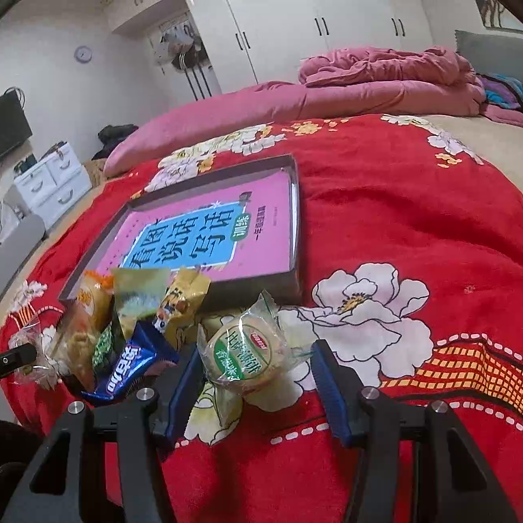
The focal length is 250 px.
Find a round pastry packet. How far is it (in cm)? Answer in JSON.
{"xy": [241, 346], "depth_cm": 10.7}
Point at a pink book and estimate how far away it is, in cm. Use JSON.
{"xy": [201, 237], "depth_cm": 27.8}
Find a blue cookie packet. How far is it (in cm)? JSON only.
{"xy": [129, 370], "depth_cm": 12.2}
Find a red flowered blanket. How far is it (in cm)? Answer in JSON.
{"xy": [402, 225], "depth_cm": 20.9}
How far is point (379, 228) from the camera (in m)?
0.211
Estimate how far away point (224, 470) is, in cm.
11.2
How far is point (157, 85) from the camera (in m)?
2.380
